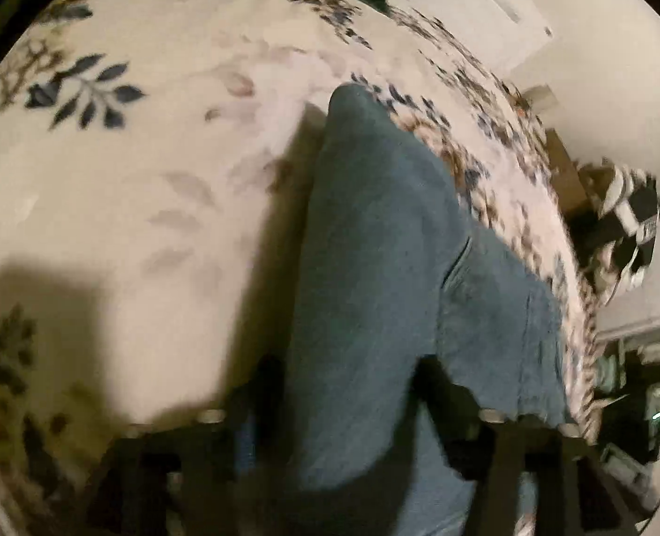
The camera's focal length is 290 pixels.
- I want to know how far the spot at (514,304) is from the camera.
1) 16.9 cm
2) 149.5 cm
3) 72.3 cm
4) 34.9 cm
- 1)
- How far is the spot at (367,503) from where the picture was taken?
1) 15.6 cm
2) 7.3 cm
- 2)
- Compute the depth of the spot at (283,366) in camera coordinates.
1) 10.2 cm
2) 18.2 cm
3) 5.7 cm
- 1)
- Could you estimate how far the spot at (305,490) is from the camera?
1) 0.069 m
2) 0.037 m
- 1)
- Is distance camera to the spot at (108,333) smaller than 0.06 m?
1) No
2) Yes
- 1)
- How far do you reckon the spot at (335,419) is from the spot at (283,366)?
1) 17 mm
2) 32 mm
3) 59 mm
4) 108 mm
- 2)
